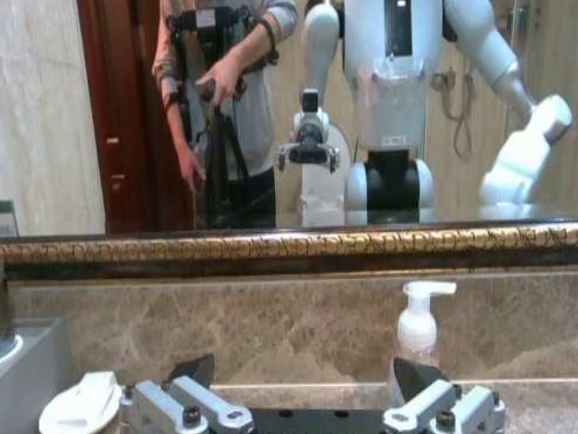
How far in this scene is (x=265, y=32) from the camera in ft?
4.296

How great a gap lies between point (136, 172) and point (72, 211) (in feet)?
2.720

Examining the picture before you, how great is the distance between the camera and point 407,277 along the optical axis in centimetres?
51.1

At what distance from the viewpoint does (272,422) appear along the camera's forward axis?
0.130 metres

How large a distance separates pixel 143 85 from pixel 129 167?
294 millimetres

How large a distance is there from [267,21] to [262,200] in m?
0.516

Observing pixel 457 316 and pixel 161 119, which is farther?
pixel 161 119

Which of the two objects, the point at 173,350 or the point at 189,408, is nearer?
the point at 189,408

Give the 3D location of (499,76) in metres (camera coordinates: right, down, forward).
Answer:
(0.584, -0.292, 1.064)

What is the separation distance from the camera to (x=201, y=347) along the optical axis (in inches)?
21.27

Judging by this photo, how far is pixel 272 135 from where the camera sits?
4.989ft

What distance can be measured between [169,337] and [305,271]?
0.212 m

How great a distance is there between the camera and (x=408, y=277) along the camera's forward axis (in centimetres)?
51.1

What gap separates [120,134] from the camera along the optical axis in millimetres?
1774

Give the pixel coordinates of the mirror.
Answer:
(60,96)

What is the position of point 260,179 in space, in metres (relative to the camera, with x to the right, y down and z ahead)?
(-0.118, -0.115, 1.548)

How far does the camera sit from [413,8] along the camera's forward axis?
1049 millimetres
